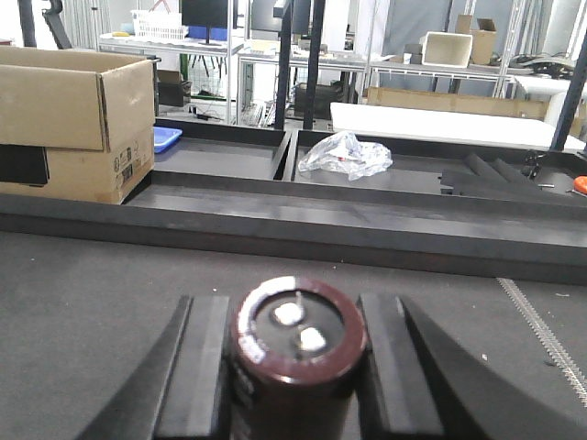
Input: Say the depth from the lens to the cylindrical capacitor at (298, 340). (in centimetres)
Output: 8.9 cm
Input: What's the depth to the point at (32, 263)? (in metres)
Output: 0.780 m
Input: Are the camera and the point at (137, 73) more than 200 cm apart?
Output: No
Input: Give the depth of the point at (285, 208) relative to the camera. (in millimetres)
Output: 1032 mm
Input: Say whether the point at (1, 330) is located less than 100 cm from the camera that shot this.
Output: Yes
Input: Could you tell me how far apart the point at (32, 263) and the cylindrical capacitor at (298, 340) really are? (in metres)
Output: 0.826 m
